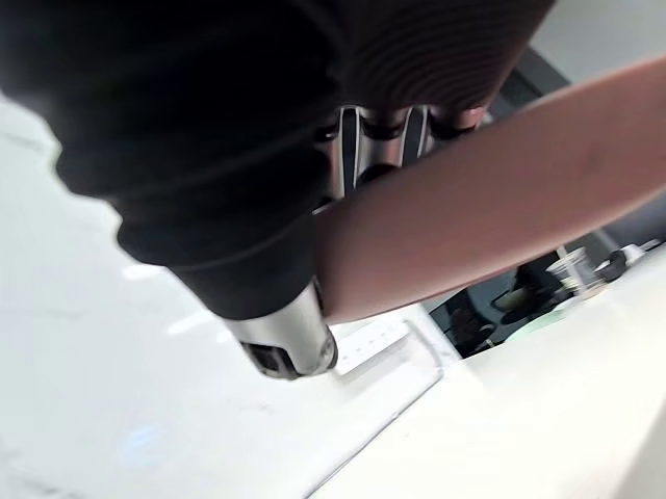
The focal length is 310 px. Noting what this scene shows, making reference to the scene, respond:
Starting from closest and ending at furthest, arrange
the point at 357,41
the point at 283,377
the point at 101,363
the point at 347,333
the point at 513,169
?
1. the point at 357,41
2. the point at 513,169
3. the point at 283,377
4. the point at 101,363
5. the point at 347,333

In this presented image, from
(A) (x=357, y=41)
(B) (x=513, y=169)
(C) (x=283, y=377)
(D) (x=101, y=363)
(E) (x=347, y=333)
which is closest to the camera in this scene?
(A) (x=357, y=41)

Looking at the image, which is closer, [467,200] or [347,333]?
[467,200]

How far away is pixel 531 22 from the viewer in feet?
0.214

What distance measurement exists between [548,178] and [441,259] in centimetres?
3.4

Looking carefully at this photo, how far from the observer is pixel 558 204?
8.6cm

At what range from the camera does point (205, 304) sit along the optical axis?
0.088 m

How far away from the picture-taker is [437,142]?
0.104 m

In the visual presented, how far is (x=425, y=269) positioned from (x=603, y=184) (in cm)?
5.3

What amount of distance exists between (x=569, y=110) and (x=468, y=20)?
37mm

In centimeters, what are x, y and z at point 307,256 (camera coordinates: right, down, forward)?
(-0.4, -0.1, 8.4)

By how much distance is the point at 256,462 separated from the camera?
541 mm

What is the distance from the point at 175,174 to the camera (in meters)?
0.052

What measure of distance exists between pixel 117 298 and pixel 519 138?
0.645 metres

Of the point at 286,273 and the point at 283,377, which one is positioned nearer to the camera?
the point at 286,273

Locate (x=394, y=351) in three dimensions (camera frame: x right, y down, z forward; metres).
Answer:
(0.166, 0.212, 0.733)

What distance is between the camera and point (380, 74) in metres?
0.073

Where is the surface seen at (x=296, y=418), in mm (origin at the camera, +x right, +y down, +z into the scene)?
(-53, 298, 594)

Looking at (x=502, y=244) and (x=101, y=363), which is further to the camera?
(x=101, y=363)

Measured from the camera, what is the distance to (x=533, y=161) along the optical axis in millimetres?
81

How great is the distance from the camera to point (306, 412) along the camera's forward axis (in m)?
0.605

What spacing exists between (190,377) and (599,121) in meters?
0.616

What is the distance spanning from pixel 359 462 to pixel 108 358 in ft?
1.506
